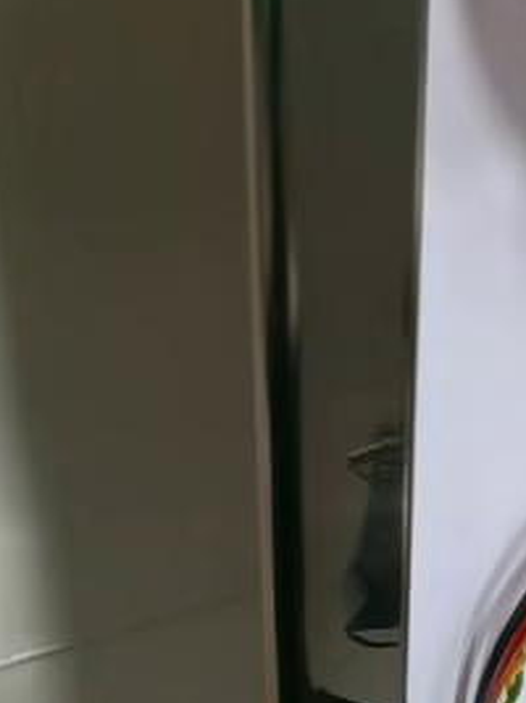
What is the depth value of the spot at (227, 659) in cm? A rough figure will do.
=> around 14 cm
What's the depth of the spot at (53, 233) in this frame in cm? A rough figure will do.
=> around 11 cm
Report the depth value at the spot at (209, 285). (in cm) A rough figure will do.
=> around 12 cm
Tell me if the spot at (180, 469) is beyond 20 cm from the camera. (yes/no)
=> no
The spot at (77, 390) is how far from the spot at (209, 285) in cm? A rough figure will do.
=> around 2 cm
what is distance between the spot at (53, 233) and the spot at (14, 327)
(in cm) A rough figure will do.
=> around 1 cm
